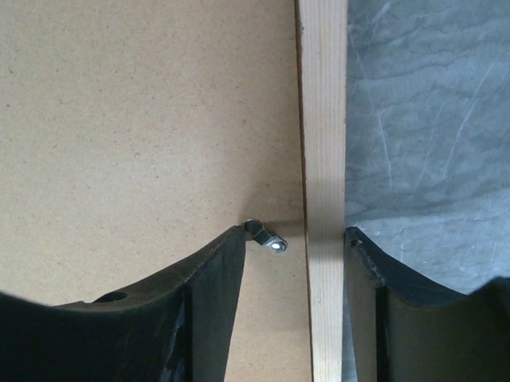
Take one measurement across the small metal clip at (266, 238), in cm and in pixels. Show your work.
Actual span ≈ 2.3 cm
Endpoints: (245, 222), (284, 251)
Span in pixels = sqrt((284 - 245)^2 + (251 - 222)^2) = 49 px
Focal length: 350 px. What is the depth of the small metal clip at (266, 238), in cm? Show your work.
Distance = focal length * actual span / span in pixels = 350 * 2.3 / 49 = 16.4 cm
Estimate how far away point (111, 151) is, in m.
0.140
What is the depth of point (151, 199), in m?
0.152
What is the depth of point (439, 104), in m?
0.138
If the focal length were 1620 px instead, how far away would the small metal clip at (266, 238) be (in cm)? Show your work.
Distance = focal length * actual span / span in pixels = 1620 * 2.3 / 49 = 76.0 cm
